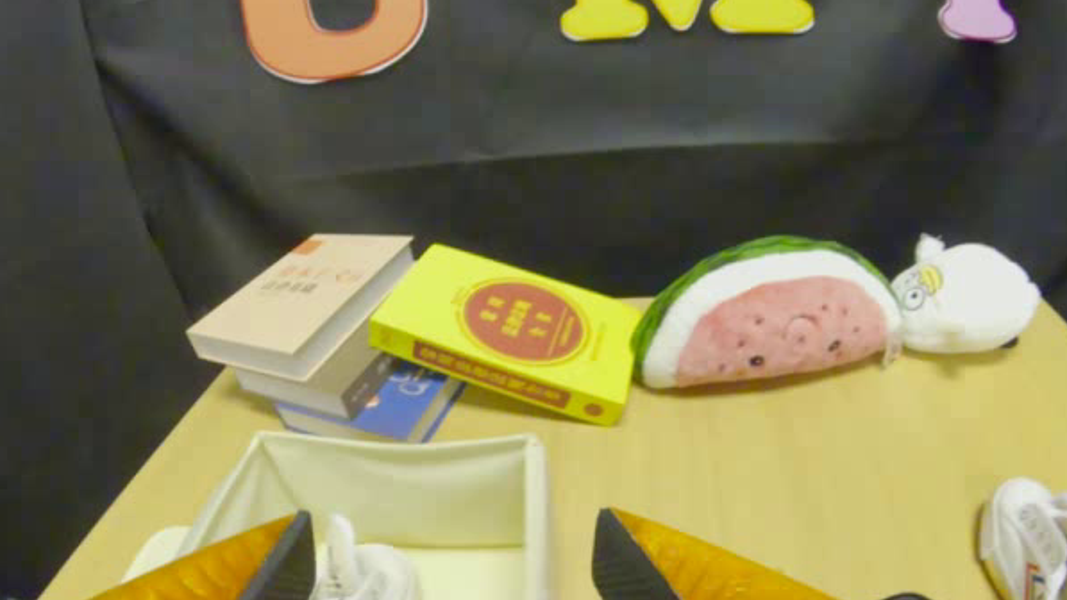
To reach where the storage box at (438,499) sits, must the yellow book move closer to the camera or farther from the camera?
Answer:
closer
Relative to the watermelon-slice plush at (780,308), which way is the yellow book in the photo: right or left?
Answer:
left
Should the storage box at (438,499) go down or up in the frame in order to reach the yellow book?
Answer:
up
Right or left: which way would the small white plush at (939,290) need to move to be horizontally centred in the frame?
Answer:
left
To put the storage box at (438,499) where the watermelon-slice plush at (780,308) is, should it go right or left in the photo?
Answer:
right
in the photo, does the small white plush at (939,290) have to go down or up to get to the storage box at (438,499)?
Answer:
down
